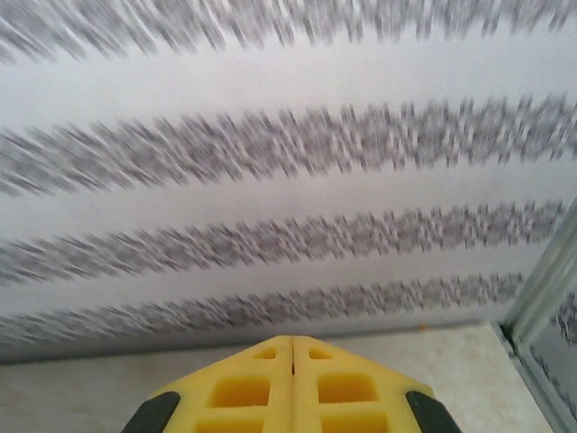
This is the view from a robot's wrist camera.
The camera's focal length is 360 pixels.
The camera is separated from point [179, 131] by 0.35 m.
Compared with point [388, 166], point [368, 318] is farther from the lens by 0.18 m.
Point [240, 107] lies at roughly 0.34 m from the camera.
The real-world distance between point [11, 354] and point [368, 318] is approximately 0.56 m.
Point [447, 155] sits 0.38 m from the camera.
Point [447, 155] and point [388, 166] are 0.07 m apart.
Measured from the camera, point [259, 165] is 0.38 m away.
